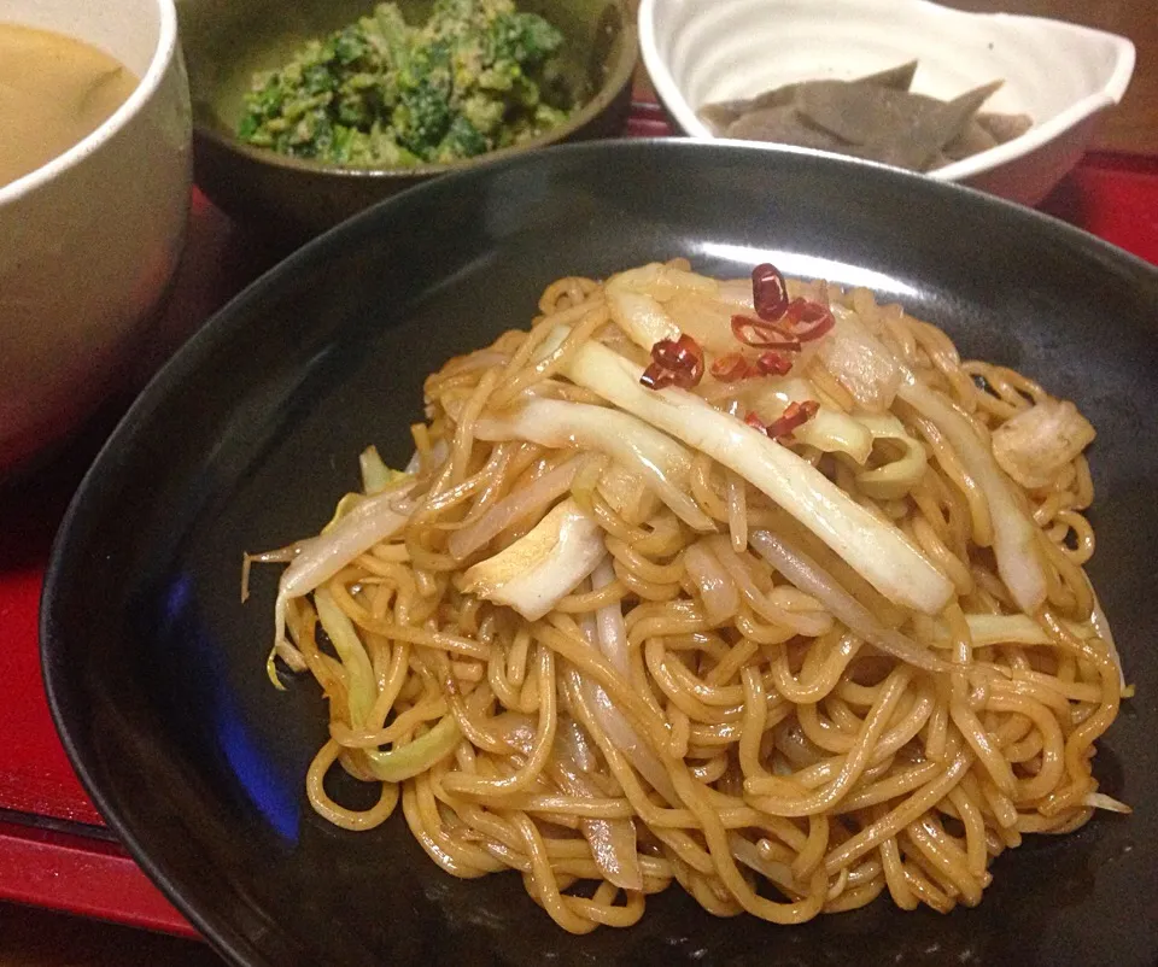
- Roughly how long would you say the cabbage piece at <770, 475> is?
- Roughly 3.5 inches
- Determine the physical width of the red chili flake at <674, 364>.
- Roughly 0.4 inches
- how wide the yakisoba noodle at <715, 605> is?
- Roughly 6.4 inches
